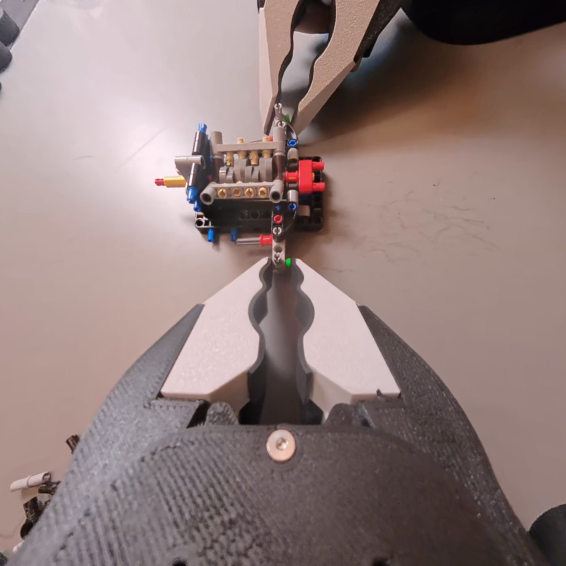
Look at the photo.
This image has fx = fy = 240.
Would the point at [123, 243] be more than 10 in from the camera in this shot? no
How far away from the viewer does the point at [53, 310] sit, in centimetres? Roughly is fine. 16
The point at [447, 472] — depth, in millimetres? 49
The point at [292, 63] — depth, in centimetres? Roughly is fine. 22
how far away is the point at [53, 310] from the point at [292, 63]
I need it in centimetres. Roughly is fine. 28
